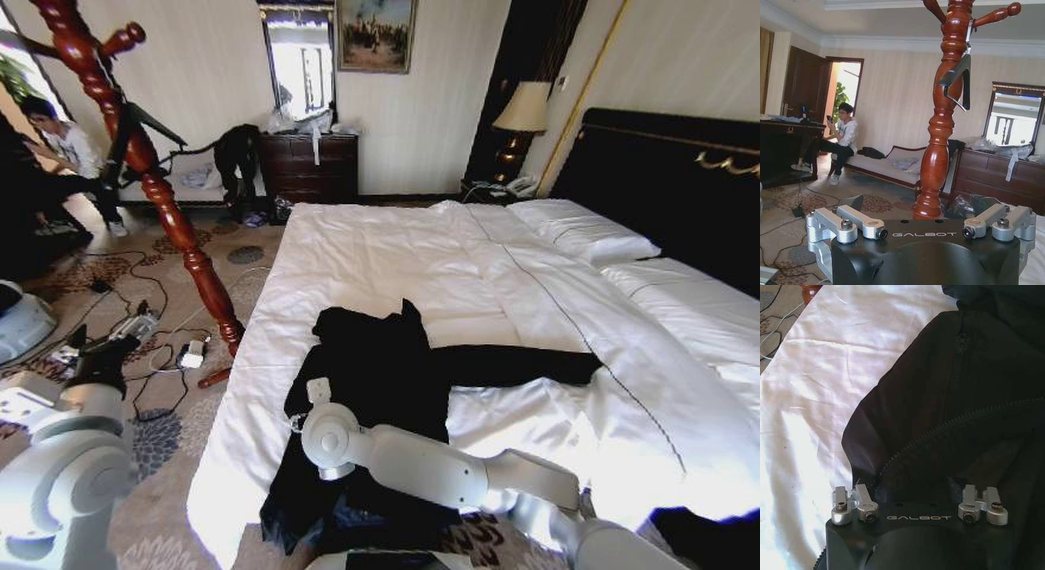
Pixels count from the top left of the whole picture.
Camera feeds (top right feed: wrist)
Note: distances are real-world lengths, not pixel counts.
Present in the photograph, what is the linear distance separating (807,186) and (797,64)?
2.391 meters

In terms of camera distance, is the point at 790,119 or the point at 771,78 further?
the point at 771,78

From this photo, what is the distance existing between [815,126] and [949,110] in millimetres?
2913

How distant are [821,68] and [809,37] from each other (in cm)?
57.7

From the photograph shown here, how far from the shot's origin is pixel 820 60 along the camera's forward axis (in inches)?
180.59

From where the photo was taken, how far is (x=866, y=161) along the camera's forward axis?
3.536 meters

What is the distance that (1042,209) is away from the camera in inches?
109.06

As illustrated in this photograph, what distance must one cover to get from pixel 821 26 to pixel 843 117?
1845mm

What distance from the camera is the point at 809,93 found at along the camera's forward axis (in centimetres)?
452.4

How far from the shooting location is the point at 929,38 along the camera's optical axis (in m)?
3.811

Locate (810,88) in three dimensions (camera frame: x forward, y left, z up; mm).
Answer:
(4517, 1771, 1032)

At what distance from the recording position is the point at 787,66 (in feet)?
13.537

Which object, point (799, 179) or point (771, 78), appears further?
point (771, 78)

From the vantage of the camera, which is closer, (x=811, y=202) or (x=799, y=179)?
(x=811, y=202)

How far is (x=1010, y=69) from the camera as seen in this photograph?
3360mm

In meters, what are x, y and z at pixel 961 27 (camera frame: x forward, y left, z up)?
(0.609, -0.152, 0.299)

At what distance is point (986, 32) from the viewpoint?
324.7 cm

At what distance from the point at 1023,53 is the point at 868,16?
2.283 meters

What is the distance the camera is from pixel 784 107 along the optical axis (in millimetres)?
4201

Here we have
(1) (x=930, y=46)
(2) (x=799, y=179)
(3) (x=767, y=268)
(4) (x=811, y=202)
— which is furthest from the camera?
(1) (x=930, y=46)

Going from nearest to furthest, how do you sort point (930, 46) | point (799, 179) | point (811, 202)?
point (811, 202) → point (799, 179) → point (930, 46)

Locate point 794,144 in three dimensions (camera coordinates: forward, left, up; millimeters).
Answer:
(3194, 1466, -21)

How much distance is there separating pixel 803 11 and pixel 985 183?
3712 millimetres
